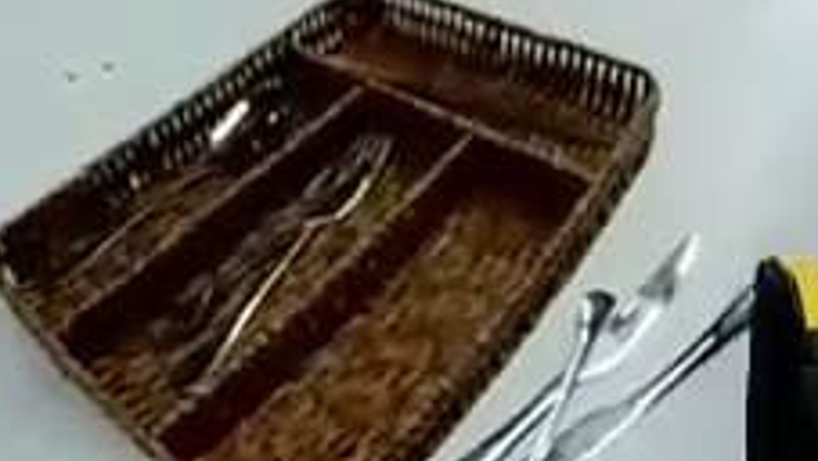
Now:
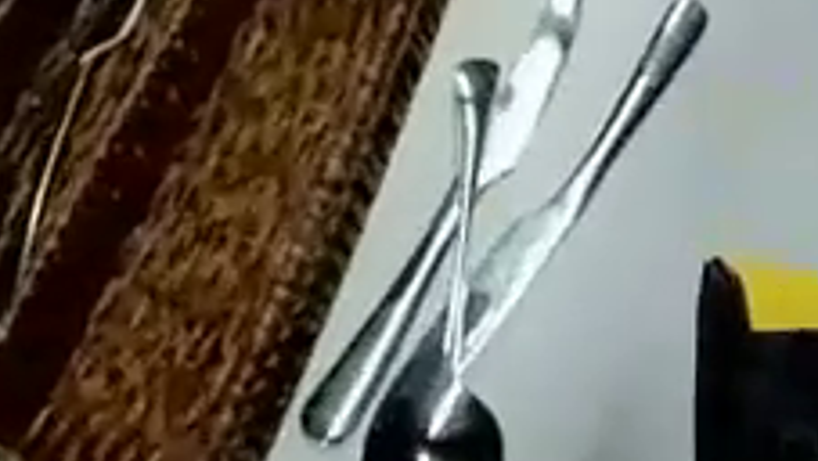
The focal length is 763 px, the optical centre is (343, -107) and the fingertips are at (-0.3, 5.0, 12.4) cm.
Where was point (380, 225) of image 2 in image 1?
[498, 391]
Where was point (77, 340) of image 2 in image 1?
[248, 415]
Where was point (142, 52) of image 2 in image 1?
[354, 231]
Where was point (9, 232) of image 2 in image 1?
[214, 328]
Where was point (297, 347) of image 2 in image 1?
[416, 455]
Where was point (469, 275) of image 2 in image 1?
[553, 438]
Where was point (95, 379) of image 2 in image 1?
[252, 446]
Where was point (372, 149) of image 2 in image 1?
[511, 336]
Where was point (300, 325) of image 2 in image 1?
[424, 440]
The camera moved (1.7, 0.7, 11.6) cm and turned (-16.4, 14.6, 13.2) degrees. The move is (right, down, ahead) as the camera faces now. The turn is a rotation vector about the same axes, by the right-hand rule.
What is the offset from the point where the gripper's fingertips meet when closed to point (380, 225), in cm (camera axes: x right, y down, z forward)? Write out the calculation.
In image 1: (498, 391)
Lens distortion: too large to triangulate
Estimated depth ≈ 26.7 cm
Right of the camera ≈ 1.4 cm
Down from the camera ≈ 12.4 cm
Offset = (right, down, depth) - fingertips = (1.4, 12.4, 26.7) - (-0.3, 5.0, 12.4) = (1.7, 7.4, 14.3) cm
Is that point where the fingertips would close? no
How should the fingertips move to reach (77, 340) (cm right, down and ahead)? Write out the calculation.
In image 1: (248, 415)
Lens distortion: too large to triangulate
Estimated depth ≈ 24.0 cm
Right of the camera ≈ -10.0 cm
Down from the camera ≈ 16.9 cm
Offset = (right, down, depth) - fingertips = (-10.0, 16.9, 24.0) - (-0.3, 5.0, 12.4) = (-9.7, 11.9, 11.6) cm
Is that point where the fingertips would close? no
